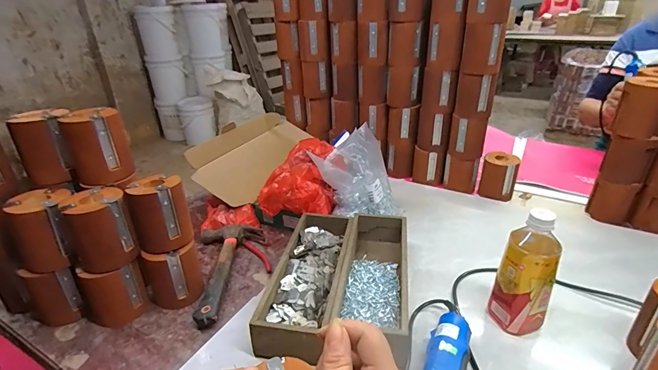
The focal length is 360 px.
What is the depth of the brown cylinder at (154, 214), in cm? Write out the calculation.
Edges: (149, 176), (170, 251)
Actual size ≈ 12.1 cm
Apparent size = √((170 − 149)² + (251 − 176)²) = 78 px
Distance from the camera = focal length × actual size ÷ apparent size = 360 × 12.1 ÷ 78 = 55.8 cm
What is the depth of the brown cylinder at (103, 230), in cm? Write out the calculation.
Edges: (88, 189), (112, 271)
Actual size ≈ 12.3 cm
Apparent size = √((112 − 88)² + (271 − 189)²) = 85 px
Distance from the camera = focal length × actual size ÷ apparent size = 360 × 12.3 ÷ 85 = 52.1 cm
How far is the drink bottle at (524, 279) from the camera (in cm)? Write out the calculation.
Edges: (547, 209), (510, 334)
Actual size ≈ 18.1 cm
Apparent size = √((547 − 510)² + (334 − 209)²) = 130 px
Distance from the camera = focal length × actual size ÷ apparent size = 360 × 18.1 ÷ 130 = 50.1 cm
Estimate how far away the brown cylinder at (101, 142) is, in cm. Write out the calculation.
Edges: (86, 108), (109, 185)
Actual size ≈ 12.4 cm
Apparent size = √((109 − 86)² + (185 − 108)²) = 80 px
Distance from the camera = focal length × actual size ÷ apparent size = 360 × 12.4 ÷ 80 = 55.8 cm
